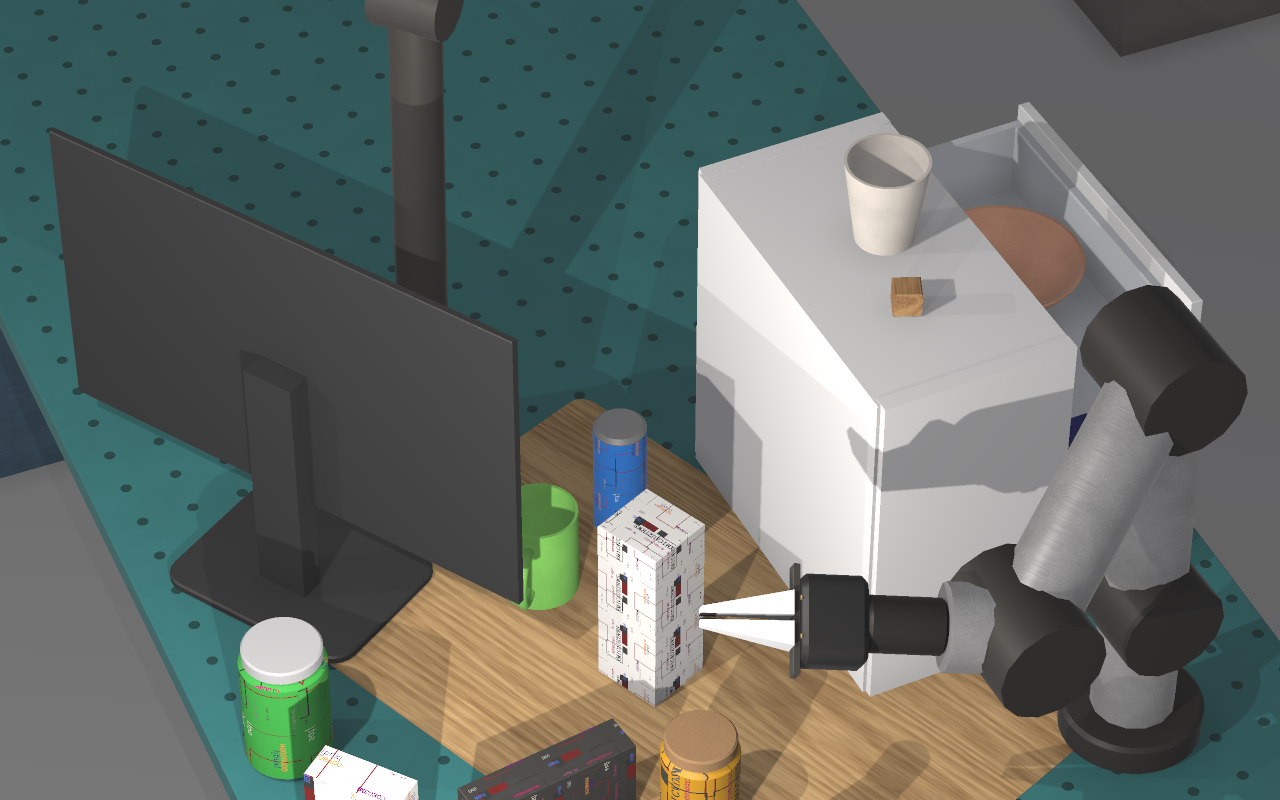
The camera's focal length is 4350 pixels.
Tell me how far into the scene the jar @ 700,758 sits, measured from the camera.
About 3.96 m
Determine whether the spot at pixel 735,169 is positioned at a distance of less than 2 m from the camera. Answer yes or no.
No
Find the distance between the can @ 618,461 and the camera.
About 4.24 m
